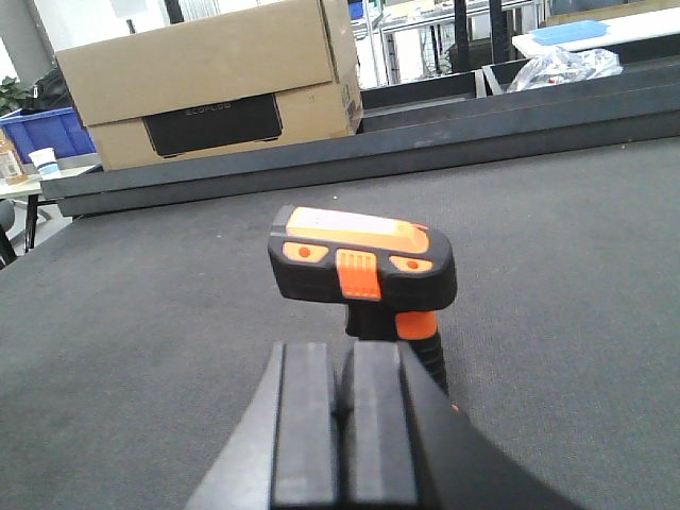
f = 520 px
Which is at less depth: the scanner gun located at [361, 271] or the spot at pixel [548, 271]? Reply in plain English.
Out of the scanner gun located at [361, 271] and the spot at pixel [548, 271], closest to the camera is the scanner gun located at [361, 271].
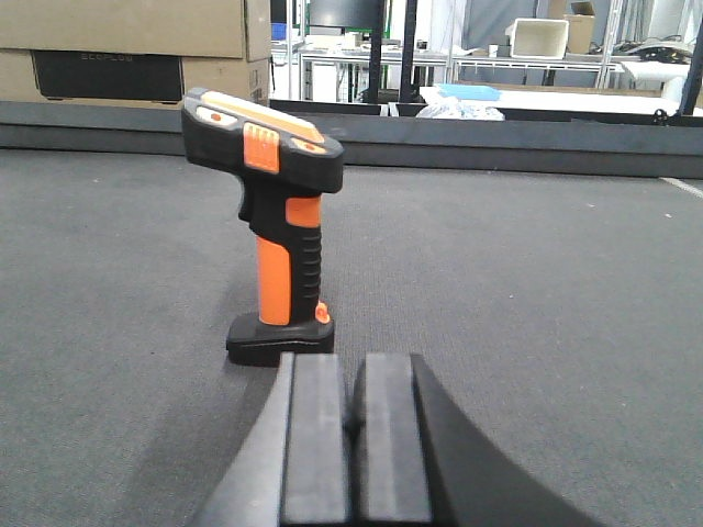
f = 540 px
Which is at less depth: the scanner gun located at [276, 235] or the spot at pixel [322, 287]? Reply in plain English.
Out of the scanner gun located at [276, 235] and the spot at pixel [322, 287], closest to the camera is the scanner gun located at [276, 235].
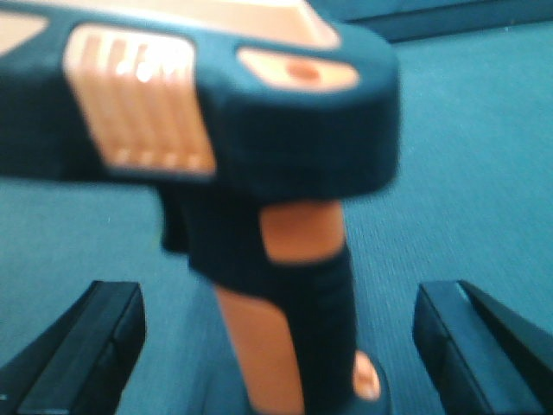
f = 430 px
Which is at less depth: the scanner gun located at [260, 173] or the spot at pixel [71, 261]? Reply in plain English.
Out of the scanner gun located at [260, 173] and the spot at pixel [71, 261], closest to the camera is the scanner gun located at [260, 173].
